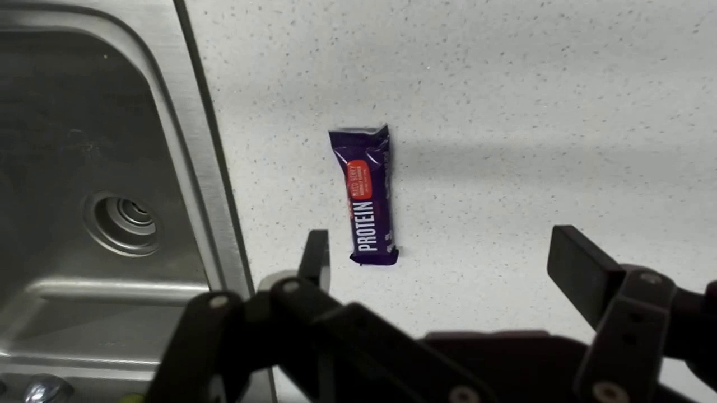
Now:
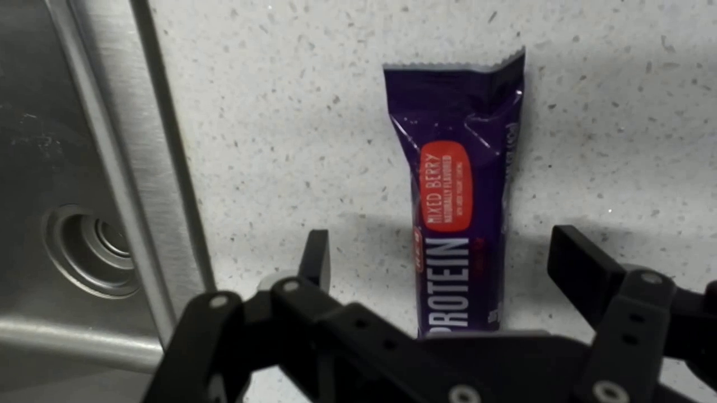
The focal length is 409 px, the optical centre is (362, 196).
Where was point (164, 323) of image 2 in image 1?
[208, 259]
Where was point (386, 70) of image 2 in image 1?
[329, 130]
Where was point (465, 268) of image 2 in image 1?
[372, 215]
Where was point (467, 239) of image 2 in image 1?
[371, 202]
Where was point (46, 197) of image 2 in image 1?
[85, 186]
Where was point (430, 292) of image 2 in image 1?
[357, 227]
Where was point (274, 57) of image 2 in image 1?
[275, 122]
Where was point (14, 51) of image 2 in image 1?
[66, 87]
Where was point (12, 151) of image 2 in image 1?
[59, 155]
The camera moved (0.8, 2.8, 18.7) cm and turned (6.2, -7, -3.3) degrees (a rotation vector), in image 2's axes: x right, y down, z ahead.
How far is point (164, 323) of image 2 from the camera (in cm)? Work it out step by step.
Match in image 1: (208, 259)
Lens distortion: small
With the camera's turn undone = (208, 259) rotated by (-6.2, 7, 3.3) degrees = (256, 294)
Shift in x = 256 − 164 = 92 px
Pixels from centre = 256 − 362 = -106 px
Depth = (focal length × move right − pixels from centre × move ahead) ÷ shift = (409 × 0.8 − (-106) × 18.7) ÷ 92 = (327.2 − (-1982.2)) ÷ 92 = 2309.4 ÷ 92 = 25.1 cm
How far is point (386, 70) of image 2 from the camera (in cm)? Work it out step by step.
Match in image 1: (329, 130)
Lens distortion: small
With the camera's turn undone = (329, 130) rotated by (-6.2, 7, 3.3) degrees = (382, 175)
Shift in y = 175 − 70 = 105 px
Pixels from centre = 175 − 196 = -21 px
Depth = (focal length × move down − pixels from centre × move ahead) ÷ shift = (409 × 2.8 − (-21) × 18.7) ÷ 105 = (1145.2 − (-392.7)) ÷ 105 = 1537.9 ÷ 105 = 14.6 cm
